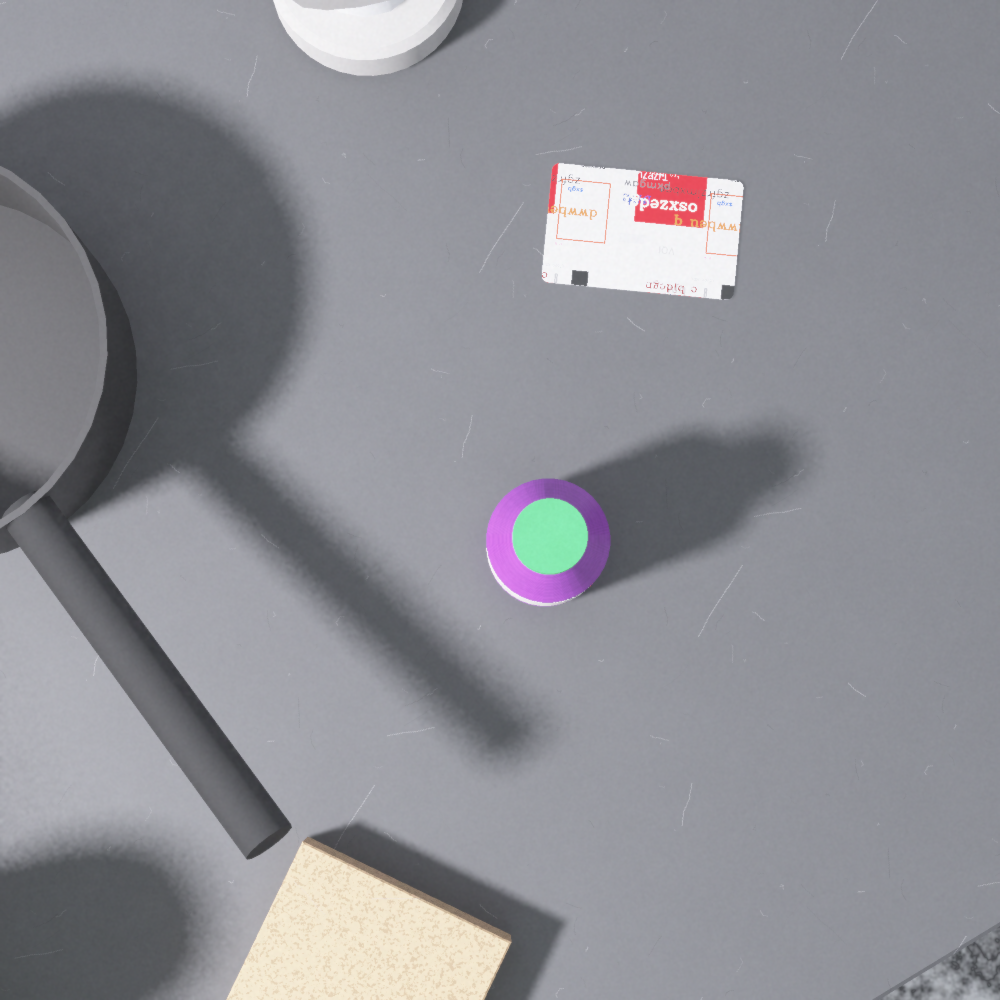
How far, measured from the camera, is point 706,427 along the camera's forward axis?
1036 mm

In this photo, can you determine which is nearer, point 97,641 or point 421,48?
point 97,641

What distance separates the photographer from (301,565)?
1032mm

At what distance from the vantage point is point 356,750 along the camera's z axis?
3.366 feet

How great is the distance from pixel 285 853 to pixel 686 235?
0.327 meters

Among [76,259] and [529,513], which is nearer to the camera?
[529,513]

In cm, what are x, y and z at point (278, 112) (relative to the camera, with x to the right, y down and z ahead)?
(-9.9, -17.4, 104.6)

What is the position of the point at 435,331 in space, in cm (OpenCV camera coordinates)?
(-2.9, -7.5, 103.9)

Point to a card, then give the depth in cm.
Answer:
(642,231), 104.1 cm

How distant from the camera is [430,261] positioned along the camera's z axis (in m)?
1.041

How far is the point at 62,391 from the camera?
103.3 cm

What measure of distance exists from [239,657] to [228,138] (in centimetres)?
23.2

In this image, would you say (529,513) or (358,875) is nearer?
(529,513)

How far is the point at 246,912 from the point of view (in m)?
1.021

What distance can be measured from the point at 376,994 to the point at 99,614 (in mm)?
207

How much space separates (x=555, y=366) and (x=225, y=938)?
291 mm

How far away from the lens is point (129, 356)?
1014 mm

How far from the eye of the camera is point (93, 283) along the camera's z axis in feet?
3.099
